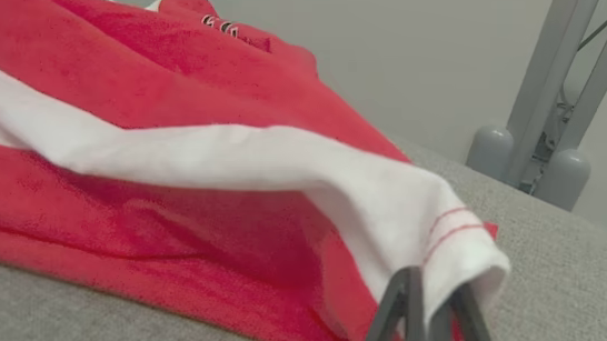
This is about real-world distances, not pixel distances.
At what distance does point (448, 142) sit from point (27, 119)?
16.85 inches

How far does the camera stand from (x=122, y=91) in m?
0.17

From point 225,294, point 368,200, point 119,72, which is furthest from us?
point 119,72

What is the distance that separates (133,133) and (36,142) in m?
0.03

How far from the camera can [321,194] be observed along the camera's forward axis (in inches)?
5.20

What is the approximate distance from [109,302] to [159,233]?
2.2 centimetres

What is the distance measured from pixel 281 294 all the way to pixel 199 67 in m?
0.07

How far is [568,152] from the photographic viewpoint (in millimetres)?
486

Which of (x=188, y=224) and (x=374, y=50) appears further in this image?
(x=374, y=50)

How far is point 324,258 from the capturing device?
0.455ft

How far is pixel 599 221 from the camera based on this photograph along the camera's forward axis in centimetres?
50.3

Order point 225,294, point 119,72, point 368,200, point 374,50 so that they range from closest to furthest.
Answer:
point 368,200 < point 225,294 < point 119,72 < point 374,50

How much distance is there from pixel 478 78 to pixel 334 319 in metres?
0.40

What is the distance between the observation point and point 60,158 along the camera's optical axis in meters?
0.16

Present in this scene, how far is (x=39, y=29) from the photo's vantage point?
18.8cm

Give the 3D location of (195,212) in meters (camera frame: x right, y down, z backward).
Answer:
(-0.028, 0.012, -0.155)

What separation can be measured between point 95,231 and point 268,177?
0.06 m

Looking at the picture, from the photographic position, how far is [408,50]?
51.2cm

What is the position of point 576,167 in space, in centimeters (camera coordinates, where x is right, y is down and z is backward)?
(25.4, -0.6, -48.4)

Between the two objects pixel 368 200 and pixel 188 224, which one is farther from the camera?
pixel 188 224

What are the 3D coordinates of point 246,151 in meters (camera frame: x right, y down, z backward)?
(-0.013, -0.004, -0.140)

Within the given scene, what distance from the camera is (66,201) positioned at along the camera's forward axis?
163 mm

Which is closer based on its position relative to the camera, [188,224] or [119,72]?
[188,224]
